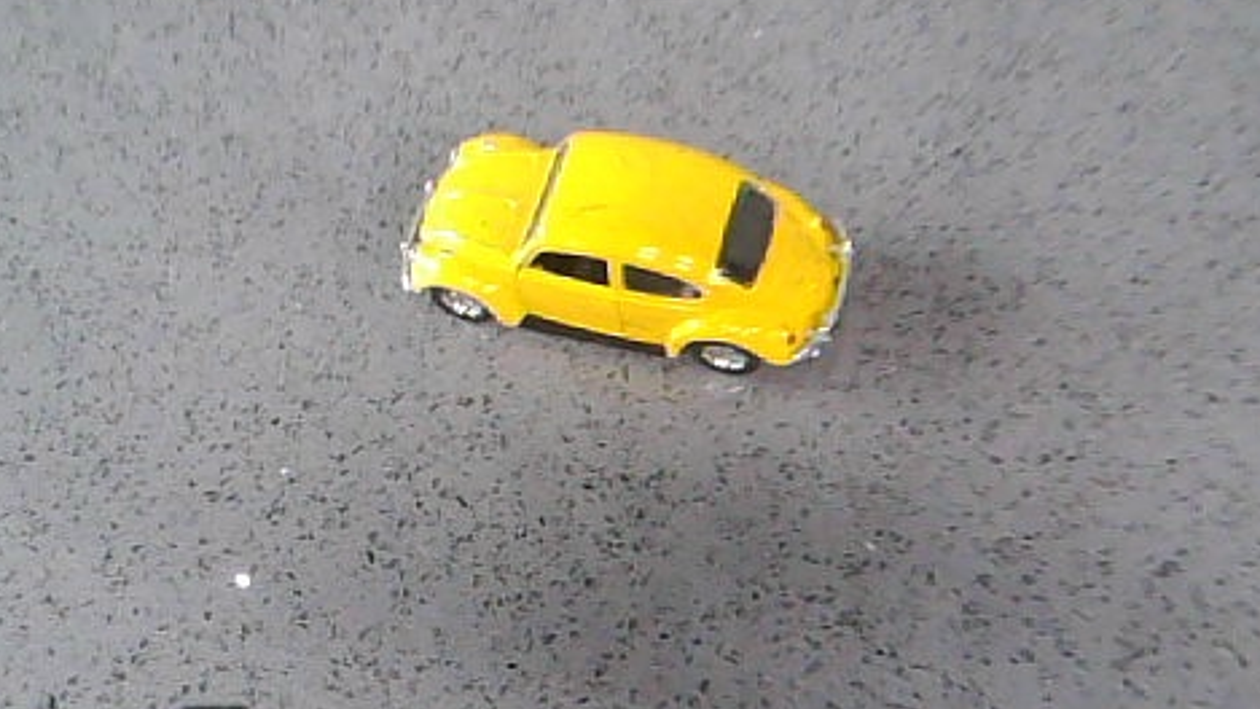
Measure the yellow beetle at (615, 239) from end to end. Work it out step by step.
Actual size ~ 10.5 cm
Edges: (426, 202), (845, 286)
Size in the image = sqrt((845 - 426)**2 + (286 - 202)**2) = 427 px
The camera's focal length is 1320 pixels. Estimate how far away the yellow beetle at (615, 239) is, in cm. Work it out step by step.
Depth = focal length * actual size / size in the image = 1320 * 10.5 / 427 = 32.5 cm
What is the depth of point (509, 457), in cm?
32.3
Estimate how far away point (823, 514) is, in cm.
30.8
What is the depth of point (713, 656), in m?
0.297
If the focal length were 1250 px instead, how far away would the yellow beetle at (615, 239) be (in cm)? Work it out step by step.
Depth = focal length * actual size / size in the image = 1250 * 10.5 / 427 = 30.7 cm
